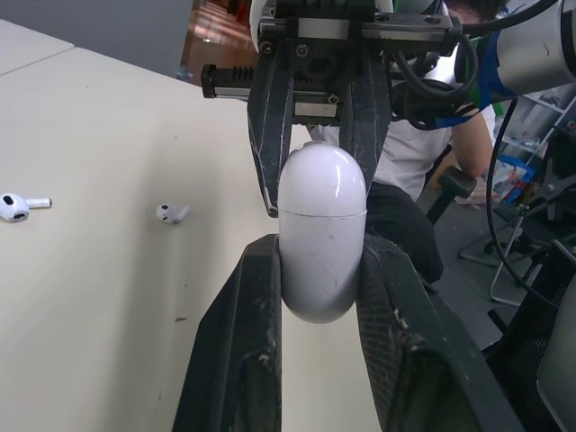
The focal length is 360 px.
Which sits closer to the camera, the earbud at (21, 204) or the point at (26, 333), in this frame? The point at (26, 333).
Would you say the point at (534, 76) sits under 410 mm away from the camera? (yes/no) Yes.
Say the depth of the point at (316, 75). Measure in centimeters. 14.9 cm.
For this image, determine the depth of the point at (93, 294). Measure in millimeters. 195 mm.
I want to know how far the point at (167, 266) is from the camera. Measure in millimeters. 232 mm.
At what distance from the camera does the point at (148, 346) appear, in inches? 7.2 in.
